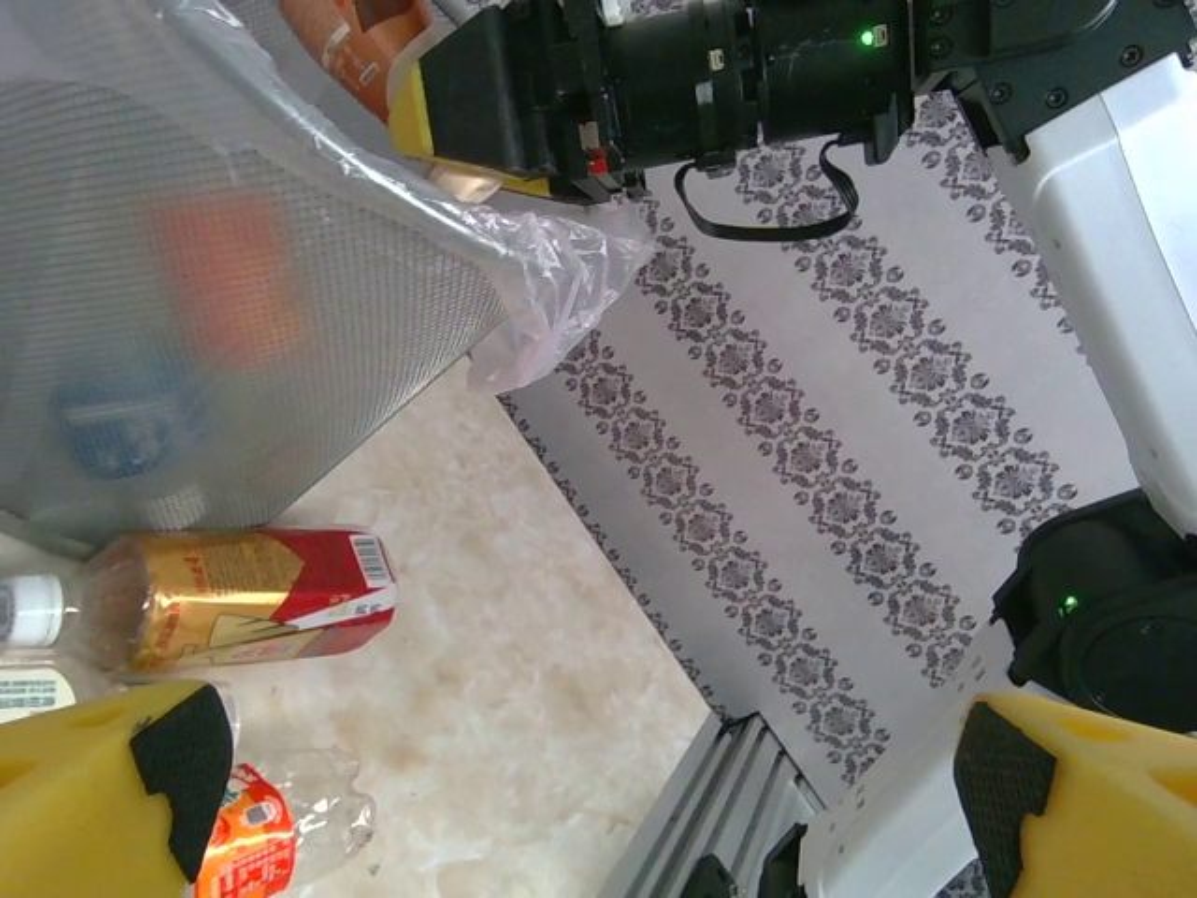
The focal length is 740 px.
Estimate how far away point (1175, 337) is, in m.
0.26
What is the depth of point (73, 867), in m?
0.07
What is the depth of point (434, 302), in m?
0.29
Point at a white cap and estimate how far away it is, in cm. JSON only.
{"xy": [30, 599], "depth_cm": 30.2}
